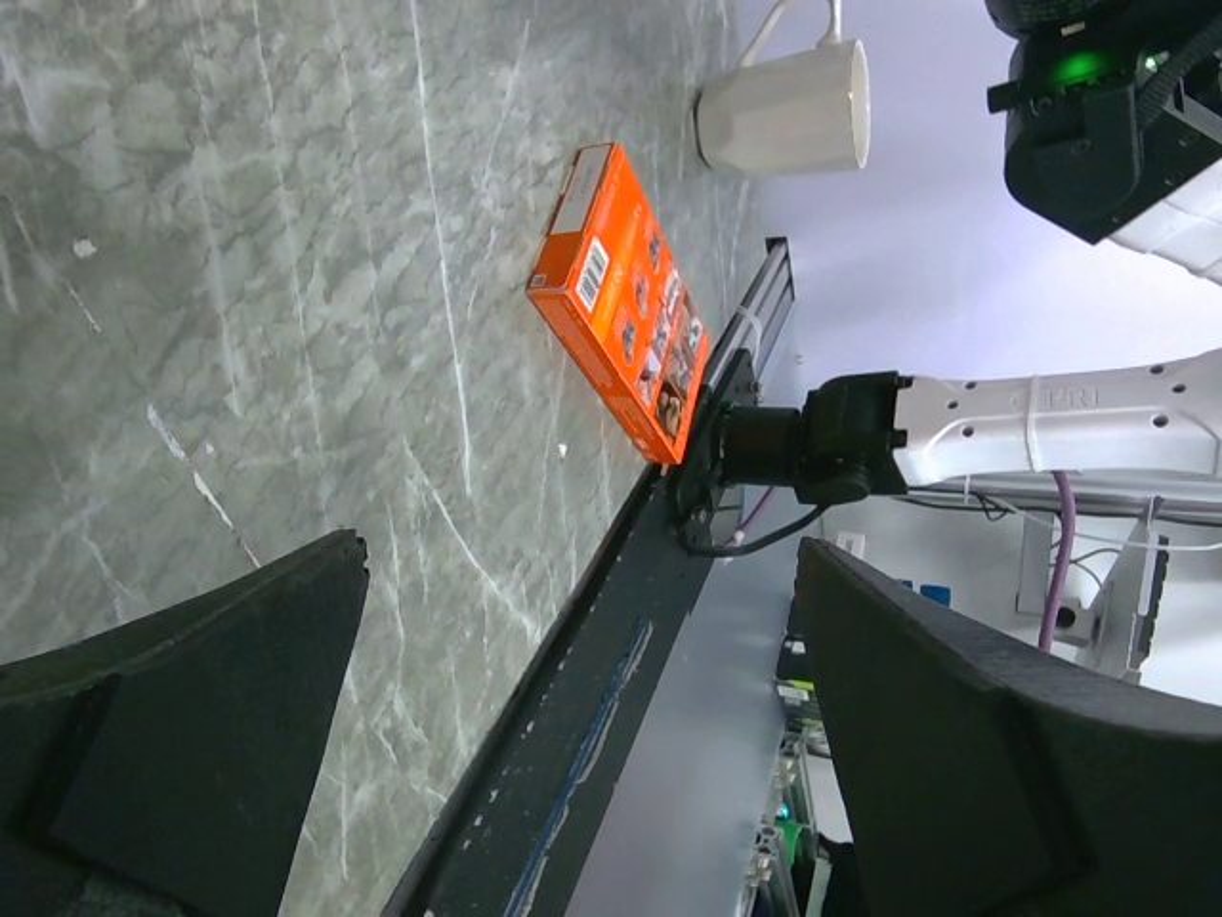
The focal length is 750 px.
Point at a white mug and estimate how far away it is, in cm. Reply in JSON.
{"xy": [791, 115], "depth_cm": 50.6}
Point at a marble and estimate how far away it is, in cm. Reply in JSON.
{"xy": [277, 205], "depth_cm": 23.4}
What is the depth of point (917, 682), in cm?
9.0
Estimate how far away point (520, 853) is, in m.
0.378
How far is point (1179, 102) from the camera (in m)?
0.258
